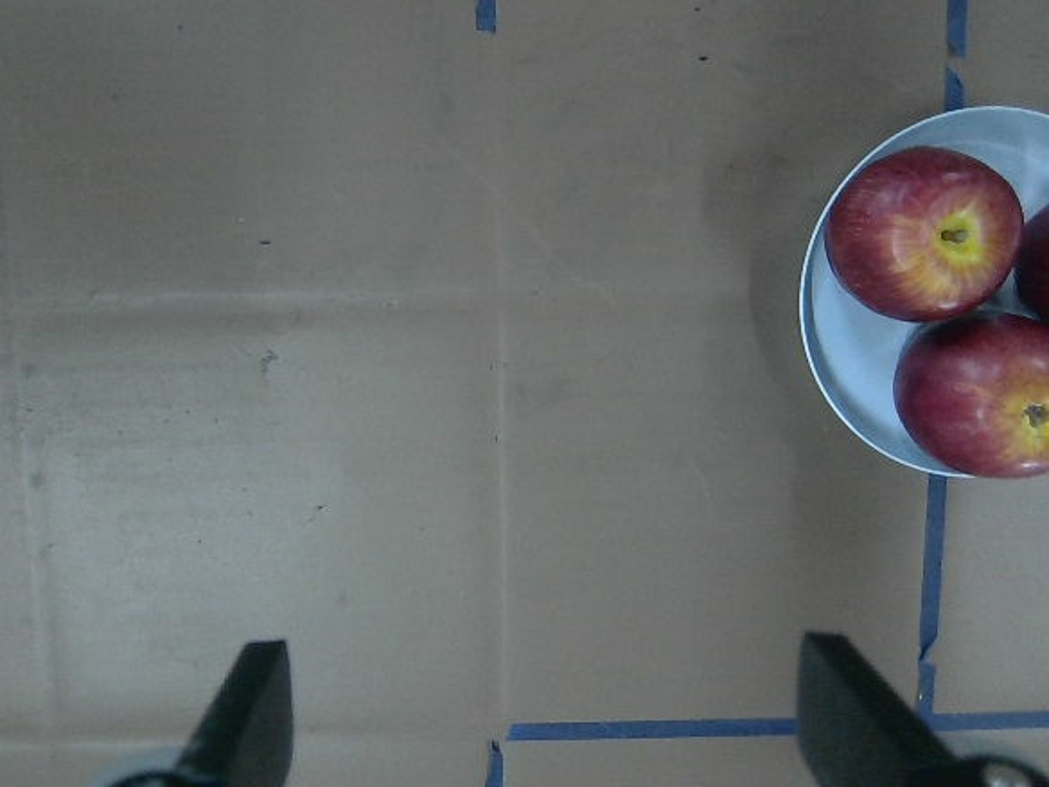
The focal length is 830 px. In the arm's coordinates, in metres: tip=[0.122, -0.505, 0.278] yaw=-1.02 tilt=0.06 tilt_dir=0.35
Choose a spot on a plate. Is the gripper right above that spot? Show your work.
Plate: pixel (852, 342)
Going straight down, the gripper lands at: (500, 442)
Offset right in the image ≈ 0.179 m
Offset up in the image ≈ 0.049 m
Image right, in the arm's axes = (cos(yaw), sin(yaw)) = (cos(-1.02), sin(-1.02)) = (0.523, -0.852)
Image up, in the arm's axes = (-sin(yaw), cos(yaw)) = (0.852, 0.523)
Move = offset right × image right + offset up × image up = 0.179 × (0.523, -0.852) + 0.049 × (0.852, 0.523) = (0.135, -0.127) m
Goal = tip + move = (0.122, -0.505) + (0.135, -0.127) = (0.257, -0.632) m
Distance to move = √(0.135² + (-0.127)²) = 0.185 m
Lined up (within 0.02 m)? 0.185 ≥ 0.02, so no
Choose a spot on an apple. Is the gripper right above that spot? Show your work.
Apple: pixel (924, 229)
Going straight down, the gripper lands at: (500, 442)
Offset right in the image ≈ 0.181 m
Offset up in the image ≈ 0.099 m
Image right, in the arm's axes = (cos(yaw), sin(yaw)) = (cos(-1.02), sin(-1.02)) = (0.523, -0.852)
Image up, in the arm's axes = (-sin(yaw), cos(yaw)) = (0.852, 0.523)
Move = offset right × image right + offset up × image up = 0.181 × (0.523, -0.852) + 0.099 × (0.852, 0.523) = (0.179, -0.102) m
Goal = tip + move = (0.122, -0.505) + (0.179, -0.102) = (0.301, -0.607) m
Distance to move = √(0.179² + (-0.102)²) = 0.206 m
Lined up (within 0.02 m)? 0.206 ≥ 0.02, so no
